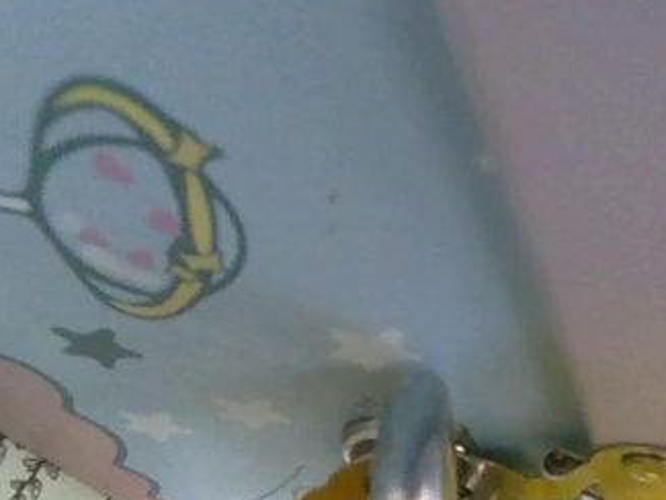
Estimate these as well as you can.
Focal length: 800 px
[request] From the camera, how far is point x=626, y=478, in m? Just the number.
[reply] 0.072
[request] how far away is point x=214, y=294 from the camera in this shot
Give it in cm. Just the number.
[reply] 5.7
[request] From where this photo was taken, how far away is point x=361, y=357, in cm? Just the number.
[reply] 6.2
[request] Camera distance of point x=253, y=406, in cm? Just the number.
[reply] 7.1
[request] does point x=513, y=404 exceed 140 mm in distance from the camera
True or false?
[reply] False.
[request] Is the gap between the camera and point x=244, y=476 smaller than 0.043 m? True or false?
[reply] False.
